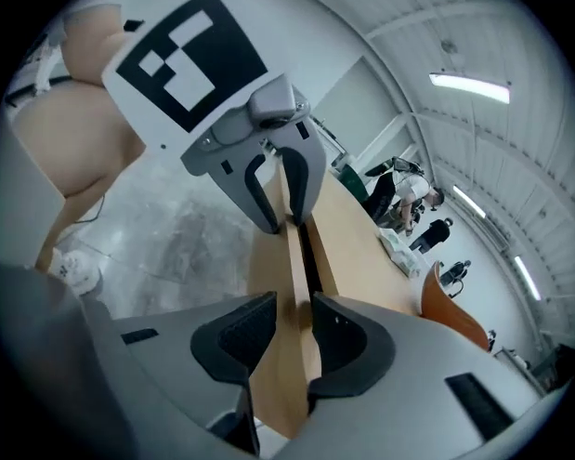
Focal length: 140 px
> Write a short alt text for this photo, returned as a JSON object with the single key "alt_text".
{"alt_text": "Fisheye view of two grippers at the edge of a light wooden surface, with people in the background of a large room"}
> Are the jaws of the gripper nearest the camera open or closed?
Partly open
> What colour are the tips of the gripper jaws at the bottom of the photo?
Black
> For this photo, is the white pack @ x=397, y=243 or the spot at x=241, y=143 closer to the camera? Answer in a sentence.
That would be the spot at x=241, y=143.
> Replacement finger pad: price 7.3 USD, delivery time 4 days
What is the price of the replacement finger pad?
The replacement finger pad costs 7.3 USD.
